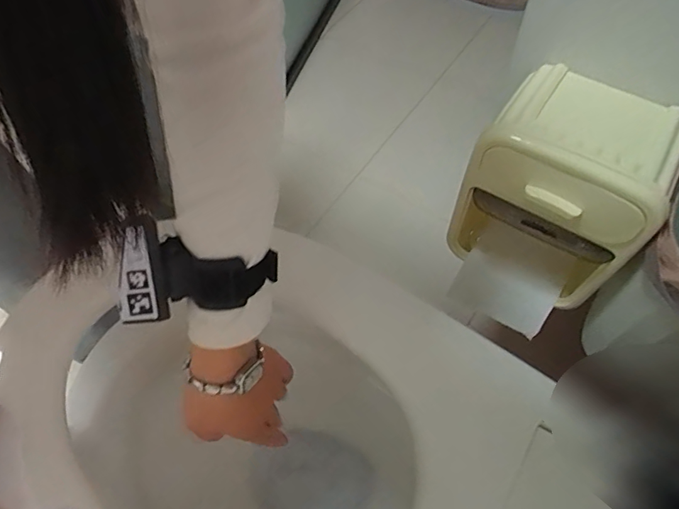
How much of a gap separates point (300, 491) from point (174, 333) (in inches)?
9.58

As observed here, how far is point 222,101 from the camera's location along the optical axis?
238 millimetres

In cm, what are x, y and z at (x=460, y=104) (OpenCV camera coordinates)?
(36.1, -44.7, 135.9)

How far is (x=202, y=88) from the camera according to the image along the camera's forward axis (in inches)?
9.13

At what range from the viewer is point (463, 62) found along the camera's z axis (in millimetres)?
1333

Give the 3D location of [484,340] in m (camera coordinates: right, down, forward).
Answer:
(0.131, 0.078, 0.412)

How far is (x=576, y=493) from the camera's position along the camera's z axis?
0.358 m

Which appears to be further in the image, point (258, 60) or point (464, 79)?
point (464, 79)

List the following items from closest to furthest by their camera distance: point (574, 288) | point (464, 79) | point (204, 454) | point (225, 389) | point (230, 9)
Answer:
1. point (230, 9)
2. point (225, 389)
3. point (574, 288)
4. point (204, 454)
5. point (464, 79)

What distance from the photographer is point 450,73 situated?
1.385 m

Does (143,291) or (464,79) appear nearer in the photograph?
(143,291)

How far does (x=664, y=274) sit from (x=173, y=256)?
0.378 m

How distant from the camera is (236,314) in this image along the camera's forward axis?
0.305m

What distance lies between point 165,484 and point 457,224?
42.4 centimetres

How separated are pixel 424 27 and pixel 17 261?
1390 mm

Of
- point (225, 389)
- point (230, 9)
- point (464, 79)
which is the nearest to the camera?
point (230, 9)

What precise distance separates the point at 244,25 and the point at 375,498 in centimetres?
51.3

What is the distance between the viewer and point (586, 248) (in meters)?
0.412

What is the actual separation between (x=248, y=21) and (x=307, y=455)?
0.500 metres

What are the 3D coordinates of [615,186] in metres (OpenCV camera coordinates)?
(0.216, -0.053, 0.354)

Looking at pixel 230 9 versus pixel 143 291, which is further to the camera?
pixel 143 291

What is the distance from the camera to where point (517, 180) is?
40.1 cm

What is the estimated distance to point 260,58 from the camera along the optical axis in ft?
0.772
